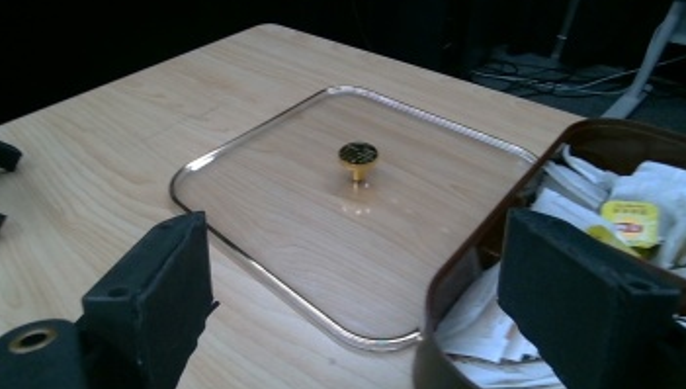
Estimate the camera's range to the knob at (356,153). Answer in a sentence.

The knob at (356,153) has a depth from the camera of 0.347 m.

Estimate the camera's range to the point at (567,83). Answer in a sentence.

The point at (567,83) has a depth from the camera of 1.930 m.

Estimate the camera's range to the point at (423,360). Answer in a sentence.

The point at (423,360) has a depth from the camera of 0.203 m.

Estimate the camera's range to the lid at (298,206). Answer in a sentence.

The lid at (298,206) has a depth from the camera of 0.343 m.

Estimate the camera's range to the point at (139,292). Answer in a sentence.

The point at (139,292) has a depth from the camera of 0.063 m.

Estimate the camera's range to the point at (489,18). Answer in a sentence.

The point at (489,18) has a depth from the camera of 1.850 m.

